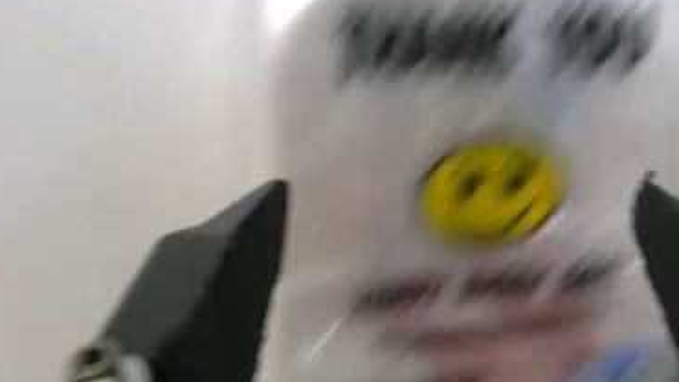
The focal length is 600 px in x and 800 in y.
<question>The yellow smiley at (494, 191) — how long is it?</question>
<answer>Roughly 112 millimeters.</answer>
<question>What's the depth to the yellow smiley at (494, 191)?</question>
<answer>It's about 449 millimeters away.</answer>
